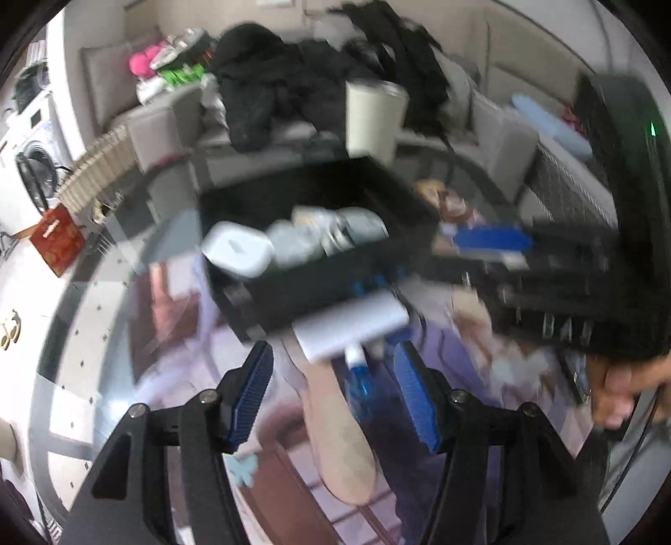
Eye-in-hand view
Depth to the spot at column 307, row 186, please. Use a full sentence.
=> The spot at column 307, row 186 sits 9.6 inches from the camera.
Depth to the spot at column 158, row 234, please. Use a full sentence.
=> The spot at column 158, row 234 sits 10.7 inches from the camera.
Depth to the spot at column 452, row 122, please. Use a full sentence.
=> The spot at column 452, row 122 sits 27.5 inches from the camera.
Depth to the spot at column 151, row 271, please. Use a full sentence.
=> The spot at column 151, row 271 sits 9.0 inches from the camera.
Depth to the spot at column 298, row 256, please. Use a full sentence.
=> The spot at column 298, row 256 sits 8.3 inches from the camera.
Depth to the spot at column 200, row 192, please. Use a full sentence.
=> The spot at column 200, row 192 sits 7.5 inches from the camera.
